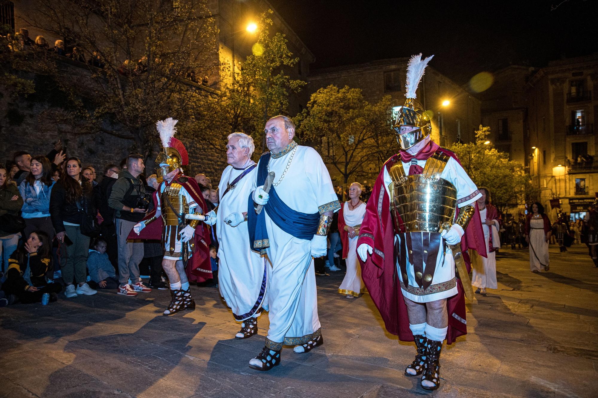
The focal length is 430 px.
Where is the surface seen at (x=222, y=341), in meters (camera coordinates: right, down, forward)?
(-0.89, 1.65, 5.01)

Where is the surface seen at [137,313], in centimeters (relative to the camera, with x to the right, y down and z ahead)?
(-238, 169, 639)

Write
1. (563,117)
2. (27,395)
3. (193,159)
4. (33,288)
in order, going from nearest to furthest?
(27,395) < (33,288) < (193,159) < (563,117)

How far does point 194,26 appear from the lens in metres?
16.8

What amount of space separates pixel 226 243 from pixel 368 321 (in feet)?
7.52

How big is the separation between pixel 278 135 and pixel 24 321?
428cm

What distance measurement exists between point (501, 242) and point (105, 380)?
31.6 metres

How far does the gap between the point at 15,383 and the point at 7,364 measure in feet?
1.75

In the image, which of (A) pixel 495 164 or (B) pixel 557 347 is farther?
(A) pixel 495 164

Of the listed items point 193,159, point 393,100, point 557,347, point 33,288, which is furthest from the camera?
point 393,100

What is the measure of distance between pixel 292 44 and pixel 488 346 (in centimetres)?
3650

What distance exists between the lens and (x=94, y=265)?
8453mm

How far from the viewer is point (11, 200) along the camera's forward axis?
23.5 feet

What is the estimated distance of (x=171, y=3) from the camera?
16.3 m

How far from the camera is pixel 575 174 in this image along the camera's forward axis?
4428 centimetres

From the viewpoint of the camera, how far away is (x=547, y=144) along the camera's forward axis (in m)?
47.6

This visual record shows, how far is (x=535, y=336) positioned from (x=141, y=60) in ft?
49.9

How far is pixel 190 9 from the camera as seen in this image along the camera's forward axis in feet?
53.1

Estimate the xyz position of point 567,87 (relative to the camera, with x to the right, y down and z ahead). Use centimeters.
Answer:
(2874, -1199, 4634)

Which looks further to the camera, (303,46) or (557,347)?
(303,46)

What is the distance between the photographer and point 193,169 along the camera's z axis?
2217 centimetres

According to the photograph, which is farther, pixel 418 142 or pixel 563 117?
pixel 563 117

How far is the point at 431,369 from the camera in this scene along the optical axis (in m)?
3.63
